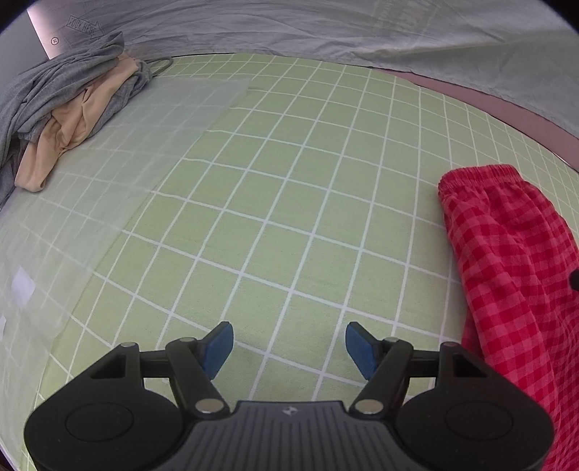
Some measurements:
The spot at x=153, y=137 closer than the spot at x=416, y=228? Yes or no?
No
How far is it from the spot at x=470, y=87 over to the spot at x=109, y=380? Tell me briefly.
The spot at x=470, y=87 and the spot at x=109, y=380 sit about 20 inches from each other.
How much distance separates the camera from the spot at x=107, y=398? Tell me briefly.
In camera coordinates, the spot at x=107, y=398 has a depth of 2 inches.
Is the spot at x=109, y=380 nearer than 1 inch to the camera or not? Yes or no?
No
